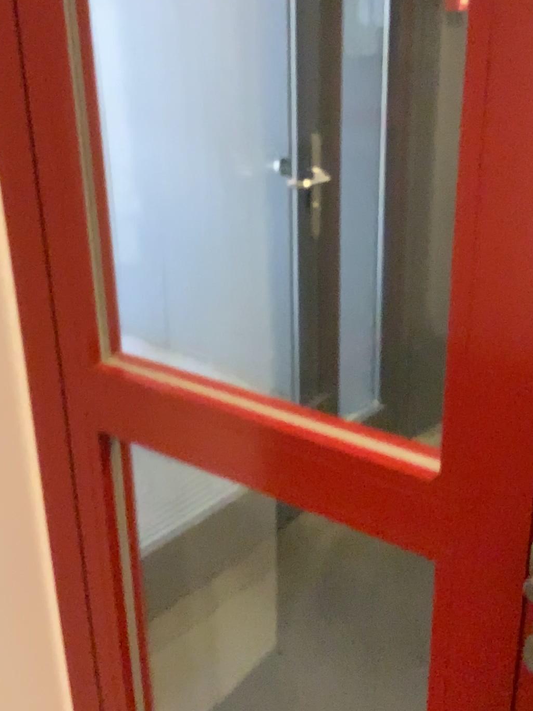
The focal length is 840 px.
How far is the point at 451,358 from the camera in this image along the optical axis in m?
0.75

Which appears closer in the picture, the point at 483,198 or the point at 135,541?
the point at 483,198

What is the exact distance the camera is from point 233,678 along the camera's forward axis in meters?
2.05

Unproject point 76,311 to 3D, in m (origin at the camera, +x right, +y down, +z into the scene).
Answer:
(-0.24, -0.06, 1.06)

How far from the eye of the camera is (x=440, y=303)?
112 inches

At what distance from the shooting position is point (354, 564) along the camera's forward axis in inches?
96.4

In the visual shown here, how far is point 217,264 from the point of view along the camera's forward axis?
1610 millimetres

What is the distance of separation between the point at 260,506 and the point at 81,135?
1.22 m

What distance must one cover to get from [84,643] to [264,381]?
0.75 m

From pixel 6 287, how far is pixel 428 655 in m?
0.68

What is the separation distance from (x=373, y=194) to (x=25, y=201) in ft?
6.27

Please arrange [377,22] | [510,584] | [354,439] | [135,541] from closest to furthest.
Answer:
1. [510,584]
2. [354,439]
3. [135,541]
4. [377,22]

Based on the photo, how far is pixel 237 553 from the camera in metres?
1.92

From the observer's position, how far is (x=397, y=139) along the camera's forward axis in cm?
269

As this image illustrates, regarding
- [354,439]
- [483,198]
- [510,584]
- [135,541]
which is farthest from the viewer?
[135,541]

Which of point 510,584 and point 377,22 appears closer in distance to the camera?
point 510,584

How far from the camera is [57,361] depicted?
3.67ft

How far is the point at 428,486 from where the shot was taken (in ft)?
2.71

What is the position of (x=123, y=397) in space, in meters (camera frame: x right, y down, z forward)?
(-0.18, 0.05, 1.07)

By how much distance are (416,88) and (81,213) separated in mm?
1850

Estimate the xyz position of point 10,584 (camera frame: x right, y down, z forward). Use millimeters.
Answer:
(-367, 327, 1253)

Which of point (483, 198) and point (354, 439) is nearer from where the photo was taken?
point (483, 198)

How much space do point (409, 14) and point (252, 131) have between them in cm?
117
